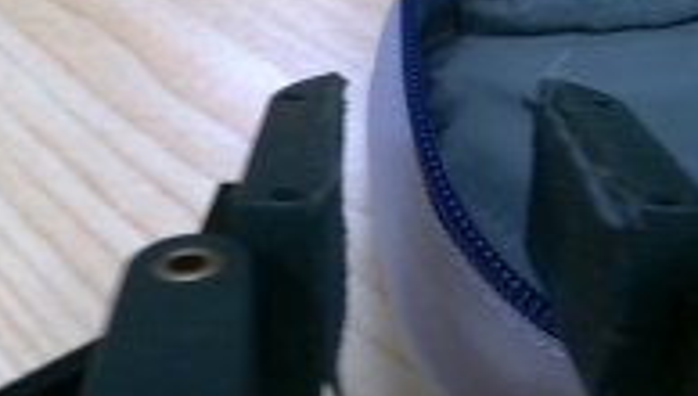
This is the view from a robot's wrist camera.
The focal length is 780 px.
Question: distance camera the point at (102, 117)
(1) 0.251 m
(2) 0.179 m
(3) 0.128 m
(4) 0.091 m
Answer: 2

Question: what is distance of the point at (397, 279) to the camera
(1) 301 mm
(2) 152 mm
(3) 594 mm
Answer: 2

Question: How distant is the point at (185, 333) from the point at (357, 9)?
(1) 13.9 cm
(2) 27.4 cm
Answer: 1

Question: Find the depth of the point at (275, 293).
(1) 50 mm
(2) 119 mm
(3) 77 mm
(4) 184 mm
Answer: 3

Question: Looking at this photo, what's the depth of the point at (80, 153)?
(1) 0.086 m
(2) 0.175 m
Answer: 2

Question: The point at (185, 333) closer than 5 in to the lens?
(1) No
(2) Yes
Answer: 2

